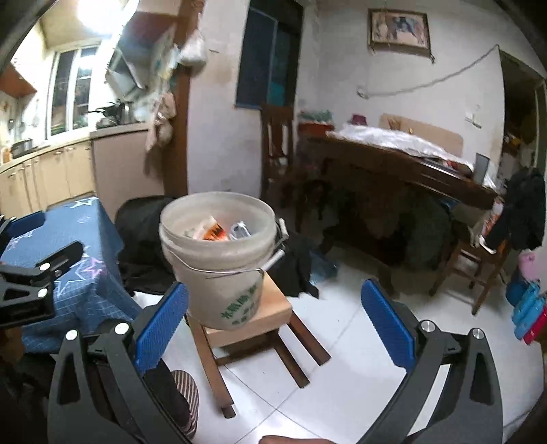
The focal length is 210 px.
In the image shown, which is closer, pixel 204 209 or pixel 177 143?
pixel 204 209

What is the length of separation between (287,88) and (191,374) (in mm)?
2282

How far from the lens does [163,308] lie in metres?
0.079

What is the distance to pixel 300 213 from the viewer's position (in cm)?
146.9

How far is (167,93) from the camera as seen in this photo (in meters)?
0.927

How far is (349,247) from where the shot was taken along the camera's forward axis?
43.57 inches

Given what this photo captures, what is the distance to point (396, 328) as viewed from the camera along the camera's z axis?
69mm

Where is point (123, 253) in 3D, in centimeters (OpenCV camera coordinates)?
(-79.5, 14.9, 87.7)

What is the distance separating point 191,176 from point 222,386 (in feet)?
3.717

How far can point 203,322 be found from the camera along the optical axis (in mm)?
428

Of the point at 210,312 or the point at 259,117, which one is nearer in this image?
the point at 210,312

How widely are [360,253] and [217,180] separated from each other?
1.017 metres

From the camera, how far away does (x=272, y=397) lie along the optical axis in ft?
1.684

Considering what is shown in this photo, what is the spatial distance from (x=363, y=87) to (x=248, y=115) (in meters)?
1.066

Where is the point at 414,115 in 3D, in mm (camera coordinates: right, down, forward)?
(1118, -886, 1235)

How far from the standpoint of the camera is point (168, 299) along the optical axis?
86 mm

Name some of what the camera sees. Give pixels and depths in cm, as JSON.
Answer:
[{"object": "small wooden stool", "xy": [270, 314], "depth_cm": 49.4}]

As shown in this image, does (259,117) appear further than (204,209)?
Yes
